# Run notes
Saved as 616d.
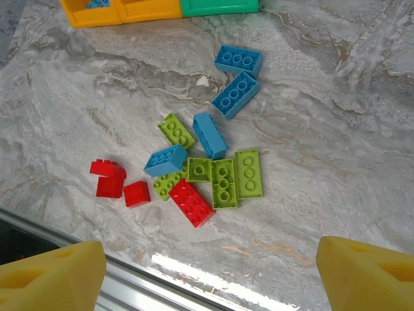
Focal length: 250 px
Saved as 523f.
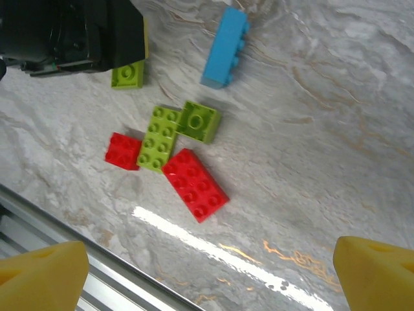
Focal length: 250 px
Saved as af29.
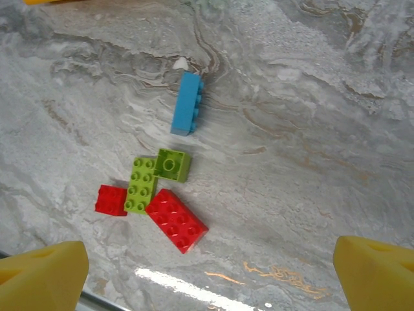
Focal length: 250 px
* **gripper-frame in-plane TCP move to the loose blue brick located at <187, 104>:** Left: 2.2 centimeters; up: 0.7 centimeters.
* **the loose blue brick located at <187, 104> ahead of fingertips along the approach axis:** 19.8 centimeters.
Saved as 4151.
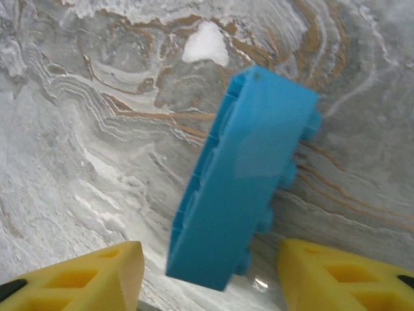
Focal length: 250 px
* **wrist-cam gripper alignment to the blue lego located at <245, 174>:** Right: 0.9 centimeters; up: 4.0 centimeters.
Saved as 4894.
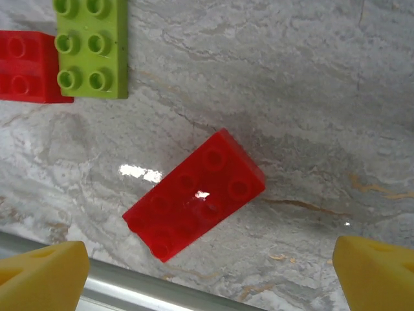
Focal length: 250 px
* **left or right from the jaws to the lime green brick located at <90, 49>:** Left.
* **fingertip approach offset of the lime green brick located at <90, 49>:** 5.4 centimeters.
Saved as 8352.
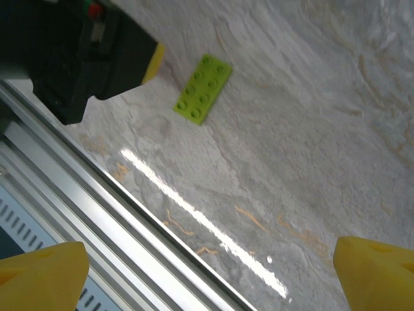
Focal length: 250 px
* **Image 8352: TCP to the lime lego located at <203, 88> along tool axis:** 17.7 centimeters.
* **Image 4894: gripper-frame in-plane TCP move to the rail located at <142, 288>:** Left: 4.2 centimeters; down: 7.0 centimeters.
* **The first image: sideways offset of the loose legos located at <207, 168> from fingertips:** Left: 0.1 centimeters.
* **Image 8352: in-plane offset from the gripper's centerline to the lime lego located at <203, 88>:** Left: 0.4 centimeters; up: 2.7 centimeters.
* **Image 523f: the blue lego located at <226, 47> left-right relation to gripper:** Right.
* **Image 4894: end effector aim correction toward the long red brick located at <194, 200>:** Left: 0.7 centimeters; up: 0.6 centimeters.
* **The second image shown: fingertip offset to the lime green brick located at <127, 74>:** Left: 8.1 centimeters; up: 3.8 centimeters; forward: 19.6 centimeters.
